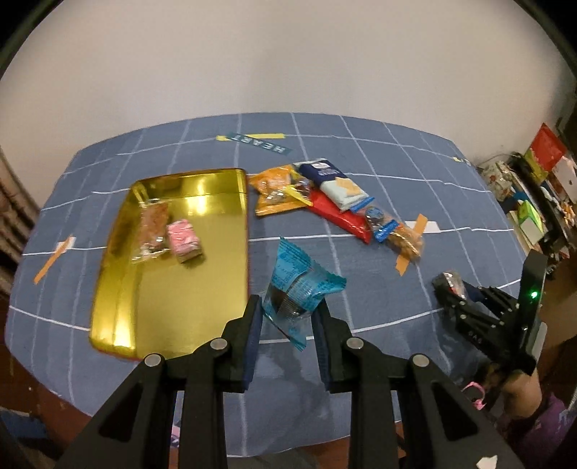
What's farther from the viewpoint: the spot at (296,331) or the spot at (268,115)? the spot at (268,115)
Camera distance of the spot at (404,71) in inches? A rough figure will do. 15 inches
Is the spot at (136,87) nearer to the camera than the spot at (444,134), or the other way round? the spot at (136,87)
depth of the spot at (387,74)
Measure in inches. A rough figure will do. 15 inches
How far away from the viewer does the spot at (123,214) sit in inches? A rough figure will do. 9 inches
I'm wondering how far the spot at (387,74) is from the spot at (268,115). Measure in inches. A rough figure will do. 13 inches
